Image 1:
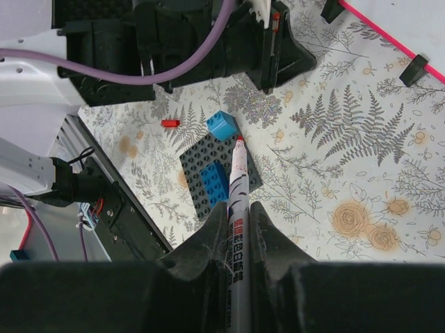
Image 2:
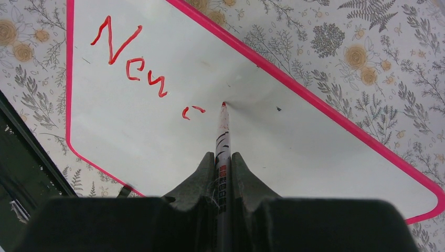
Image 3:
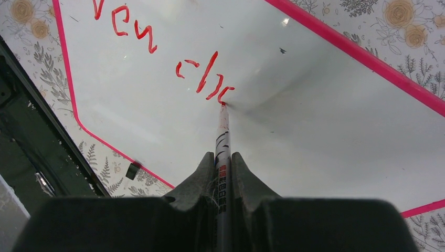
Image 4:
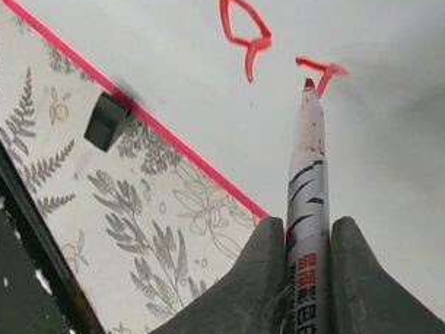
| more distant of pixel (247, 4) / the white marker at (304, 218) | Pixel (247, 4) |
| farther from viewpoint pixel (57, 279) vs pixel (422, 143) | Pixel (57, 279) |
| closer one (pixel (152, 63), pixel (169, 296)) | Pixel (152, 63) |
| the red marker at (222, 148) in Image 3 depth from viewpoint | 14 centimetres |
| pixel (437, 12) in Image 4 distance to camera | 17 centimetres |
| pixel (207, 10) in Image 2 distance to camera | 37 centimetres |
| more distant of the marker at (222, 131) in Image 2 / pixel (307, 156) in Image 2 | Pixel (307, 156) in Image 2 |
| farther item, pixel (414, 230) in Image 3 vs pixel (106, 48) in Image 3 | Pixel (414, 230) in Image 3 |
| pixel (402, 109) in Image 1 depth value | 34 centimetres |
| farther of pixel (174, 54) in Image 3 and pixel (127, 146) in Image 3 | Pixel (127, 146) in Image 3 |
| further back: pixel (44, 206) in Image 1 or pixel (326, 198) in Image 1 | Pixel (44, 206) in Image 1 |
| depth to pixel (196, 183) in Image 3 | 9 centimetres |
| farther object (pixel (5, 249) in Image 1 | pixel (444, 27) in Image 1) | Pixel (5, 249) in Image 1 |
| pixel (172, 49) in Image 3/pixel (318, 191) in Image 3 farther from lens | Pixel (318, 191) in Image 3 |
